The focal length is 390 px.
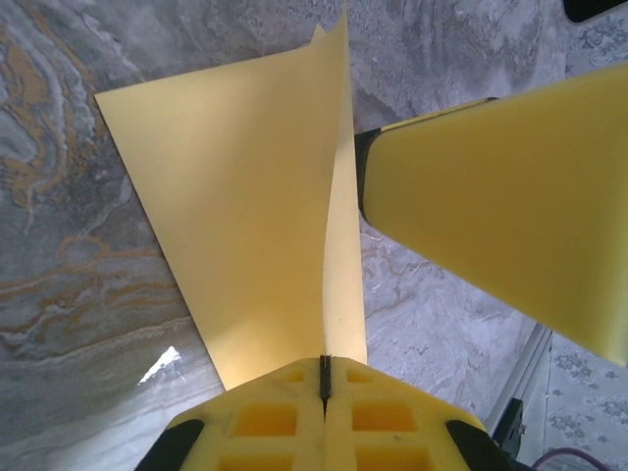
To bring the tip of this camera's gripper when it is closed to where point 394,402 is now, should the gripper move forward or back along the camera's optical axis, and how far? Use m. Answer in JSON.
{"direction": "back", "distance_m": 0.023}

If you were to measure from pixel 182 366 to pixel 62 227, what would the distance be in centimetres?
4.6

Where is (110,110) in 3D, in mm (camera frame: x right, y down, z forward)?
(-44, -27, 81)

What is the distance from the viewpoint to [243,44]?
0.343ft

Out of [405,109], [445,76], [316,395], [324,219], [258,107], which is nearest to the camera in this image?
[316,395]

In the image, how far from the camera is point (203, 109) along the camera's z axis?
9.5 centimetres

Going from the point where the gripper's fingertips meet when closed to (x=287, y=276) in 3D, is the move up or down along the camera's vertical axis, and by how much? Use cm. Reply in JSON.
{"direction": "up", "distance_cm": 2.3}

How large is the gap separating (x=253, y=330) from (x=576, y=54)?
1.846 ft

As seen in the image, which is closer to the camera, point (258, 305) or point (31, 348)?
point (31, 348)

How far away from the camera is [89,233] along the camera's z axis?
8.0cm

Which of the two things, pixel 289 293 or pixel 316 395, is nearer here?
pixel 316 395

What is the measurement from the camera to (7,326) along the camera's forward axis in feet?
0.23

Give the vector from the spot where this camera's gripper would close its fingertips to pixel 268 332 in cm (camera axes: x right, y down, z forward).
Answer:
(-1.7, -0.5, 2.6)

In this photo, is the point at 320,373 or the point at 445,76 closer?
the point at 320,373

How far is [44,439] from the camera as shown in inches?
3.07

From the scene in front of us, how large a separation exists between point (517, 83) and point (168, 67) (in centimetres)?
30.6

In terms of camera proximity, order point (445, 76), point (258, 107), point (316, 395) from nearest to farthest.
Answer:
1. point (316, 395)
2. point (258, 107)
3. point (445, 76)

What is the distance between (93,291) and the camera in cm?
8.2

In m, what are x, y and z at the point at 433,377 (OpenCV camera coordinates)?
(0.071, 0.087, 0.236)

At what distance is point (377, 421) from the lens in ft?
0.23

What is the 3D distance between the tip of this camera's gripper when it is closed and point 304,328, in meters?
0.04

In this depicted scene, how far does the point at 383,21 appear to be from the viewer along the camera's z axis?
154 mm

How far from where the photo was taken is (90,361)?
3.27 inches

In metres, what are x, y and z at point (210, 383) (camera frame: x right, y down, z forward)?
(-0.031, 0.042, 0.108)

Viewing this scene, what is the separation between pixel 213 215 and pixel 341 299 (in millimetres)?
65

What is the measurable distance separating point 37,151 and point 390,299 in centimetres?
14.9

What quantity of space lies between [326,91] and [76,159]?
0.08m
